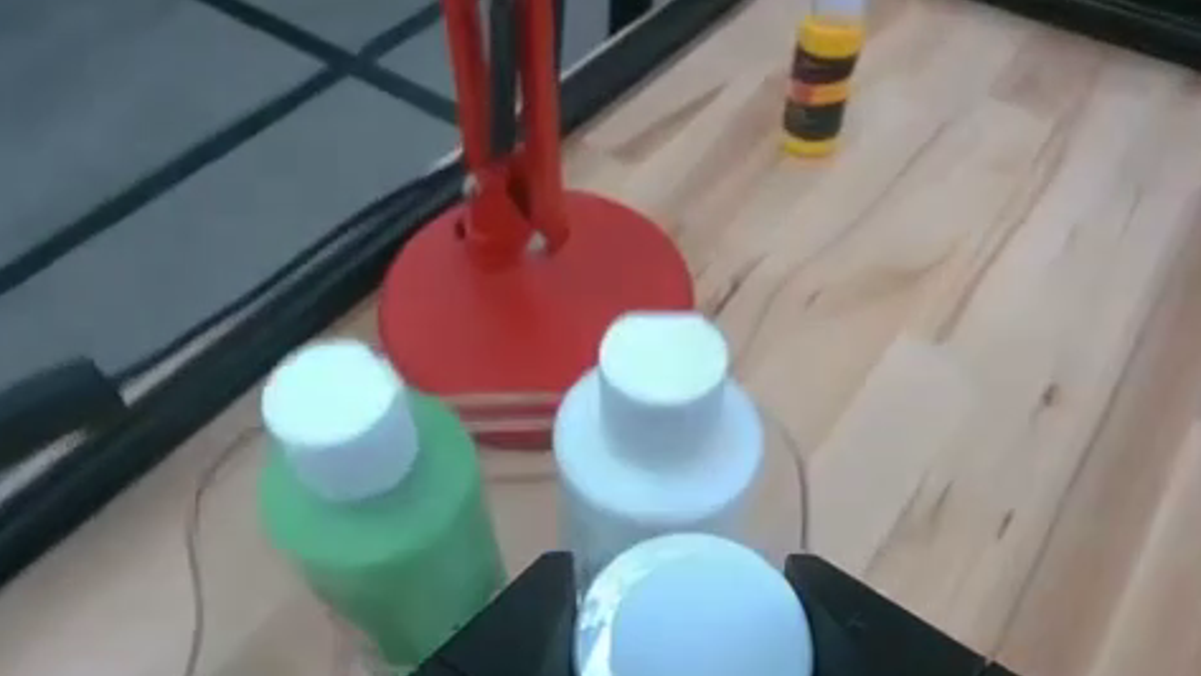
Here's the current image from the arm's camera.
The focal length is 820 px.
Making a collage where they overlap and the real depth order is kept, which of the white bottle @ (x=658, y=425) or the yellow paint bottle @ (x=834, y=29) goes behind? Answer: The yellow paint bottle.
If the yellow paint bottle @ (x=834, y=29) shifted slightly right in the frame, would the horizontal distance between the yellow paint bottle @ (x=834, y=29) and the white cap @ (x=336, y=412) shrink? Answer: No.
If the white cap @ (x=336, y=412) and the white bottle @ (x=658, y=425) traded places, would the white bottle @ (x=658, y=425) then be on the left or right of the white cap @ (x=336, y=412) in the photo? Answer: Left.
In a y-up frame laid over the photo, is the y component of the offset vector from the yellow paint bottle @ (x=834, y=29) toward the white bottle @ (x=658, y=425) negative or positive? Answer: Negative.
